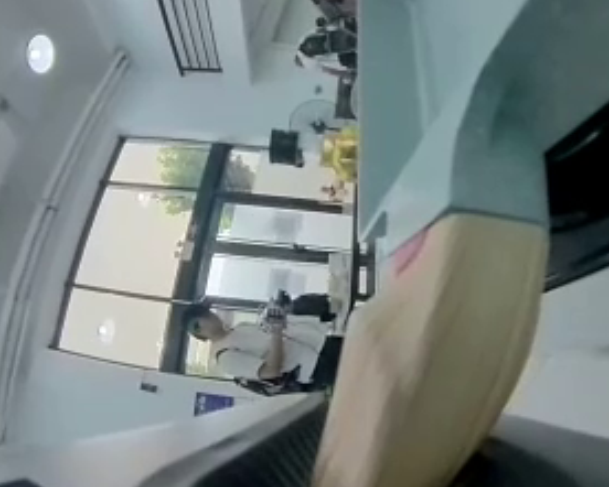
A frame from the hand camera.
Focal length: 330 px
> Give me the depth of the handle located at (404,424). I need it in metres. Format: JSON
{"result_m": 0.06}
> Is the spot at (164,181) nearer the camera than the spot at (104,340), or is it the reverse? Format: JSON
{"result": "spot at (104,340)"}
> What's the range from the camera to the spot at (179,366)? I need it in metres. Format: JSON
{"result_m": 4.37}
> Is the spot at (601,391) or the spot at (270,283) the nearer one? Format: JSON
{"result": "spot at (601,391)"}
